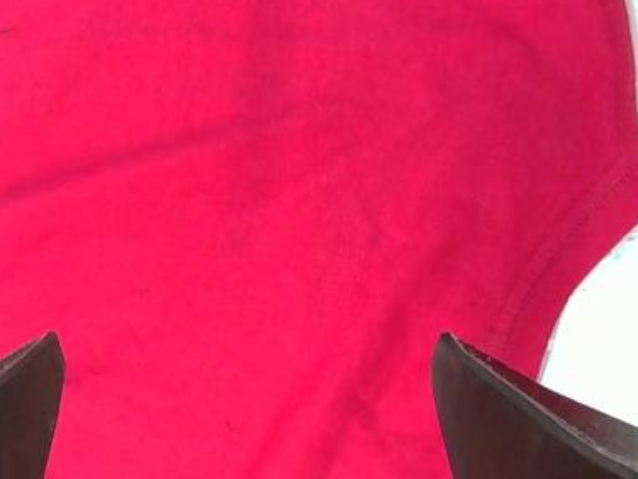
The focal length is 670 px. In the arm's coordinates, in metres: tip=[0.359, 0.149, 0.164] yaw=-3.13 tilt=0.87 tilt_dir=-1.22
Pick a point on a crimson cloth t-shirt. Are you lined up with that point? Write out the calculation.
Crimson cloth t-shirt: at (246, 124)
Where the gripper would land if lowered vertically: (376, 289)
Error right in the picture ≈ -0.059 m
Error up in the picture ≈ 0.074 m
Picture right, in the arm's axes = (cos(yaw), sin(yaw)) = (cos(-3.13), sin(-3.13)) = (-1.000, -0.012)
Picture up, in the arm's axes = (-sin(yaw), cos(yaw)) = (0.012, -1.000)
Move = error right × picture right + error up × picture up = -0.059 × (-1.000, -0.012) + 0.074 × (0.012, -1.000) = (0.060, -0.073) m
Goal = tip + move = (0.359, 0.149) + (0.060, -0.073) = (0.419, 0.076) m
Length of the move = √(0.060² + (-0.073)²) = 0.094 m
Lined up (within 0.02 m)? 0.094 ≥ 0.02, so no
